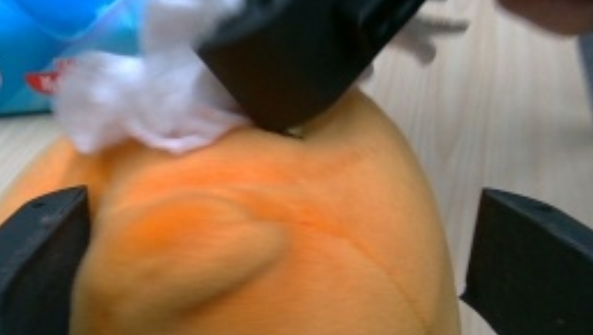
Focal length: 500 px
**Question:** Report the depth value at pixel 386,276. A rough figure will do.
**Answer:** About 8 centimeters

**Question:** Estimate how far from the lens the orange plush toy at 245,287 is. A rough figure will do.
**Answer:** About 7 centimeters

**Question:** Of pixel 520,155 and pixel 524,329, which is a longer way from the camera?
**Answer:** Pixel 520,155

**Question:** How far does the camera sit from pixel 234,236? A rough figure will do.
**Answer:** About 7 centimeters

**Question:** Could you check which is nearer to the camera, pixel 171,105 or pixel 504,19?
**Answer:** Pixel 171,105

